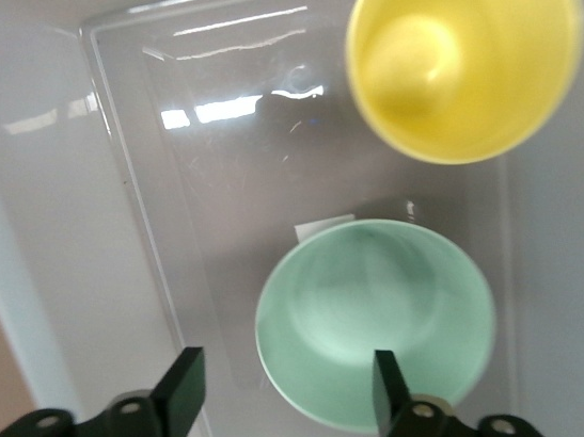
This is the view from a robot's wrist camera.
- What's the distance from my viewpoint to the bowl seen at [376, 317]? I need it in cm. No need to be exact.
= 26
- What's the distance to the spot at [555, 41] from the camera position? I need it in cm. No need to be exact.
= 14
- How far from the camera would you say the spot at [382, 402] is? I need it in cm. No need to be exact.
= 13
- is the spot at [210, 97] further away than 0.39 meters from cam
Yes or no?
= No.
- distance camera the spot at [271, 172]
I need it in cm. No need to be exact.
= 24
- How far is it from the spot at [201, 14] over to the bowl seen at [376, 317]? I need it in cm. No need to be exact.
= 20
